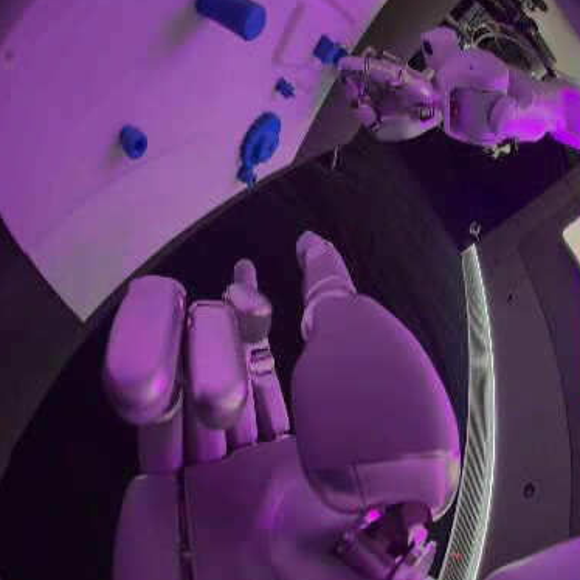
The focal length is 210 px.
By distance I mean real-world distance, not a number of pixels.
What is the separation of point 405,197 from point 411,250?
522 millimetres

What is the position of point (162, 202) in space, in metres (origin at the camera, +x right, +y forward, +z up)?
(-0.119, 0.172, 0.069)

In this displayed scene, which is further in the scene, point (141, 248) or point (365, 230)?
point (365, 230)

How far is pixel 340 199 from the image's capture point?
3.621 feet

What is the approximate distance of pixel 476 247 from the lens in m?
2.230

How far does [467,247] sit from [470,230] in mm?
240

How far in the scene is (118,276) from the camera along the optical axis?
0.174 meters

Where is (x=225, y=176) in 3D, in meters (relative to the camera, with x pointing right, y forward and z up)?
(-0.077, 0.237, 0.112)

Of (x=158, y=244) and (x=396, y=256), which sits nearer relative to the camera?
(x=158, y=244)

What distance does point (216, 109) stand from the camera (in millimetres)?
149

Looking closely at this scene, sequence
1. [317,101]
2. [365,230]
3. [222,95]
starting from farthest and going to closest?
[365,230] → [317,101] → [222,95]

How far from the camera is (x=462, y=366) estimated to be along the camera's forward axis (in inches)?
58.10

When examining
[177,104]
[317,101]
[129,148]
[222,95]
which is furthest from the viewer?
[317,101]

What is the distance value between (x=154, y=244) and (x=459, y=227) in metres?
3.267

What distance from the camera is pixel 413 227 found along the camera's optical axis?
1577 mm

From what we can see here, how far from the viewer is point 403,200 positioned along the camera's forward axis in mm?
1633

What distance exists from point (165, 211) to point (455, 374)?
1960 millimetres

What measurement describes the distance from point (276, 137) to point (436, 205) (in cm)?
285.7

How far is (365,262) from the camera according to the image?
1.053 meters

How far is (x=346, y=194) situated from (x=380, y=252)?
1.088ft

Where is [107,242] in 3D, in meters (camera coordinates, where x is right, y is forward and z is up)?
(-0.151, 0.136, 0.036)

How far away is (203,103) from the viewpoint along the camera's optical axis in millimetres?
134

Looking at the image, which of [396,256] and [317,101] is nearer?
[317,101]
